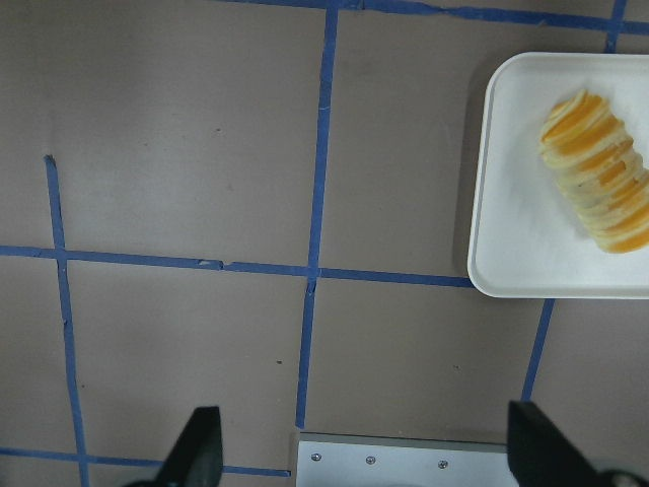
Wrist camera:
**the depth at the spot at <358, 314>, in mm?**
473 mm

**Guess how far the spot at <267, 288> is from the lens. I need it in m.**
0.465 m

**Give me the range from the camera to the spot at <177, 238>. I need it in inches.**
17.7 in

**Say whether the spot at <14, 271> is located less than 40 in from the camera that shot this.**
Yep

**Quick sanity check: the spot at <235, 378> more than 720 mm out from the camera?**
Nope

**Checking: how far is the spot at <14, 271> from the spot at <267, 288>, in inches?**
9.8 in

